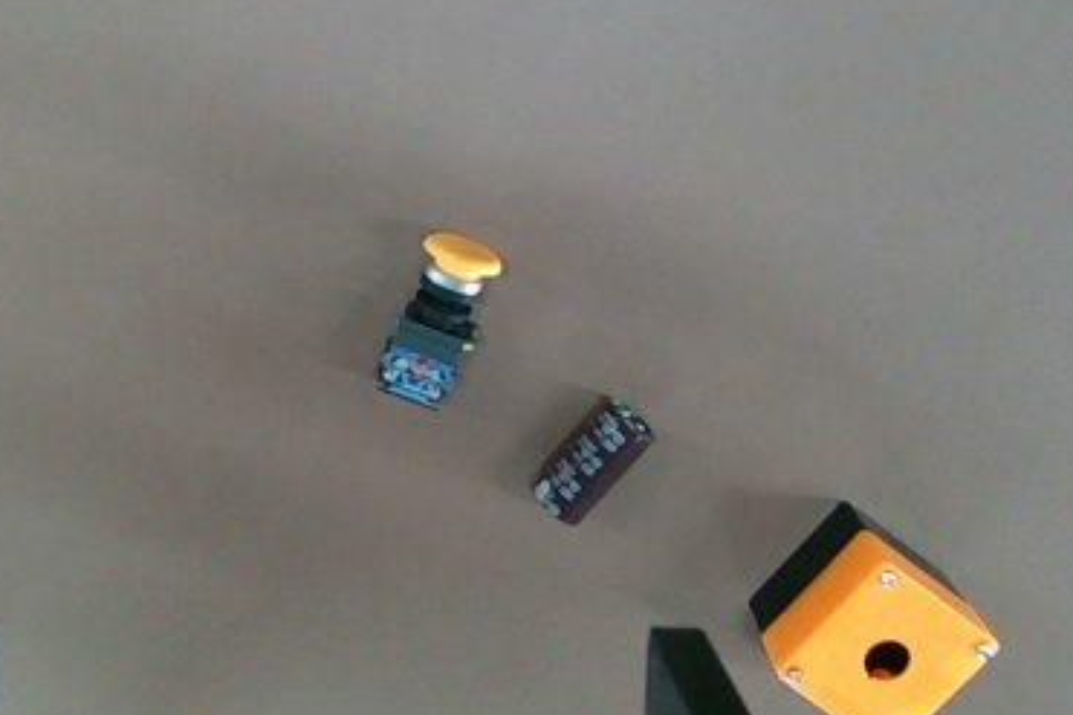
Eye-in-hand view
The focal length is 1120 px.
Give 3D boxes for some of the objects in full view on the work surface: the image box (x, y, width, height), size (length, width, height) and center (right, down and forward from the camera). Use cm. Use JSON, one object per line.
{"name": "black terminal block", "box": [532, 397, 122, 127], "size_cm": [6.6, 2.8, 2.9], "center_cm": [2.5, 4.8, 57.3]}

